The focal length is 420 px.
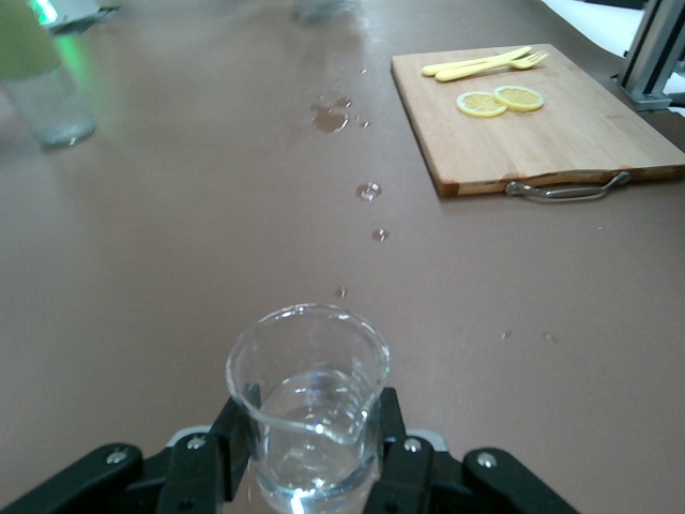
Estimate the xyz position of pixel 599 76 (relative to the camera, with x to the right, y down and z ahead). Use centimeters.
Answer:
(34.2, -24.4, 55.0)

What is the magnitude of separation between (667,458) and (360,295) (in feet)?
0.670

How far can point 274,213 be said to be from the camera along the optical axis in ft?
1.288

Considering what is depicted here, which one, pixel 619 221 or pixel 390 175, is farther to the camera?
pixel 390 175

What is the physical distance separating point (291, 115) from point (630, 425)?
0.469m

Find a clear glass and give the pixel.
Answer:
(308,395)

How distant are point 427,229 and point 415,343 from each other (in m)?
0.117

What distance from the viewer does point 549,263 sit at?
1.068 ft

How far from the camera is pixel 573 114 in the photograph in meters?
0.457

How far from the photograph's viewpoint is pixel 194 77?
643 millimetres

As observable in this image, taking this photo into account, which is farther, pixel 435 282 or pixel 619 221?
pixel 619 221

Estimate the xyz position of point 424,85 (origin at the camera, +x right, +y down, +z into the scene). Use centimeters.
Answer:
(10.2, -22.3, 53.0)

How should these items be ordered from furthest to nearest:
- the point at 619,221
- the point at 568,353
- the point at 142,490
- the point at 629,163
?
the point at 629,163
the point at 619,221
the point at 568,353
the point at 142,490

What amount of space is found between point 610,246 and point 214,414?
32.5 cm

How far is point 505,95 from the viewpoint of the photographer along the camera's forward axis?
0.481m

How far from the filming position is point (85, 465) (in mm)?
106

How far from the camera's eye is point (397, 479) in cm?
9.8

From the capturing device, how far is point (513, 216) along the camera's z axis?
0.367 metres
